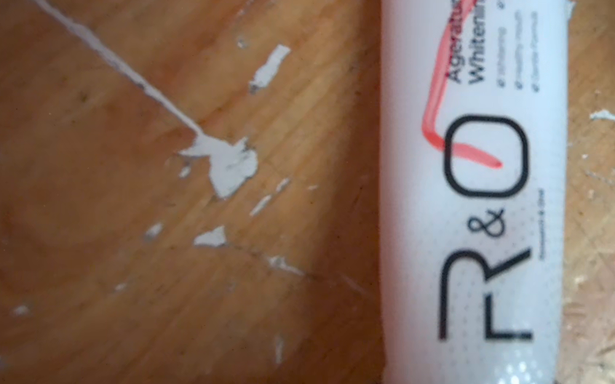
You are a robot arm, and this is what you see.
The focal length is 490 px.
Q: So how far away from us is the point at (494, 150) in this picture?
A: Maybe 80 mm.
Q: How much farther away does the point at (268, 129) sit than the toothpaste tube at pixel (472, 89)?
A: About 25 mm.
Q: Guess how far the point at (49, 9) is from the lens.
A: Depth: 113 mm.
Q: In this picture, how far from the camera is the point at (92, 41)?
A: 112 mm from the camera.
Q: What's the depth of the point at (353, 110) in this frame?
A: The point at (353, 110) sits about 105 mm away.
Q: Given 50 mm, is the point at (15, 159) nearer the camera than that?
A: No.
